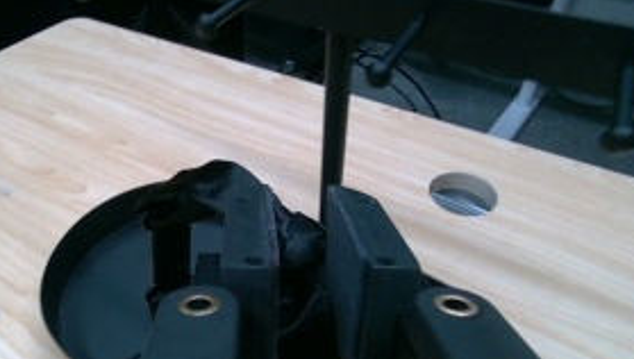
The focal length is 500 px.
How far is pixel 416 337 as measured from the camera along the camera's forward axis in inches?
2.76

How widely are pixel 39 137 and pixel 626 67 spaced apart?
0.443 m

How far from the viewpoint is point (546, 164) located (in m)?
0.418

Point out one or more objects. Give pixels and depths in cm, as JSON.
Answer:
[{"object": "peg rack", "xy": [460, 23], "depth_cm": 18.0}]

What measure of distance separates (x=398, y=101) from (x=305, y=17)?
151.4cm

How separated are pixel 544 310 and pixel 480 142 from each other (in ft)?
0.558

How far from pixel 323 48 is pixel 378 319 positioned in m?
1.673

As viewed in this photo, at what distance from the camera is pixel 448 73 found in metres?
1.819

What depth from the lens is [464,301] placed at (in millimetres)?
73

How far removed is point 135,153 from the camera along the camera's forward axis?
1.378 feet

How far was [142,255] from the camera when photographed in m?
0.328

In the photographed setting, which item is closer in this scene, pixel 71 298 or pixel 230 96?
pixel 71 298

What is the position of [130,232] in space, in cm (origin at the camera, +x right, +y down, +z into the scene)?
(-13.5, 3.8, 34.4)

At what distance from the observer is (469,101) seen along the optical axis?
1.688m

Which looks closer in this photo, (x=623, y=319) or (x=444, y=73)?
(x=623, y=319)

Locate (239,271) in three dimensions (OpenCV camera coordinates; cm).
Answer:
(-1.2, 1.4, 7.4)

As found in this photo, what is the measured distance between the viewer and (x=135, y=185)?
38.7 centimetres

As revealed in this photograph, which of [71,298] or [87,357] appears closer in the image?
[87,357]
